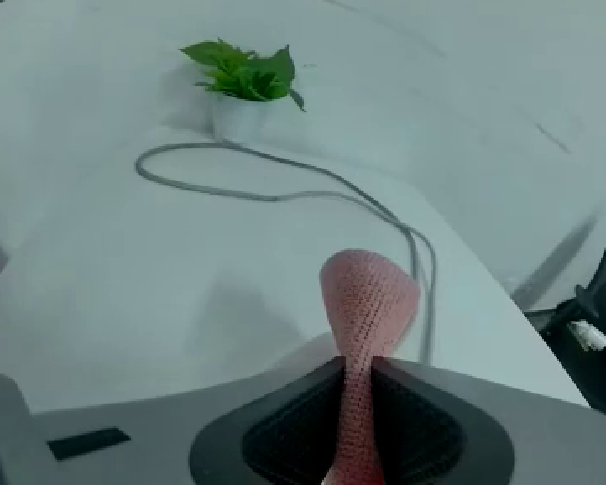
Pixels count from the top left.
Is the spot at column 554, row 338 more in the foreground than the spot at column 571, row 166? True or false? -> false
Give the 3D distance separating the spot at column 554, row 338 and the spot at column 585, row 249. [cm] A rough figure will do. Number only. -> 85
What's the z-distance of the spot at column 549, row 69 from the camera, in cm? A rough figure will do. Number only. -> 40
Can you estimate how far the spot at column 485, row 297 is from the spot at column 571, row 166, in cm? A rough figure will do. Number only. -> 91
For this image, determine the depth of the spot at column 585, row 249. [cm] A rough figure will do. Number only. -> 100
Camera distance of the spot at column 485, row 297, in cm? A rough figure will do. Number only. -> 30
what's the real distance the spot at column 467, row 156 to the spot at column 247, row 224
[cm] A rough figure will do. Number only. -> 63
What distance is the spot at column 467, row 156 from the camera at, in cm? A rough figure will do. Number only. -> 59
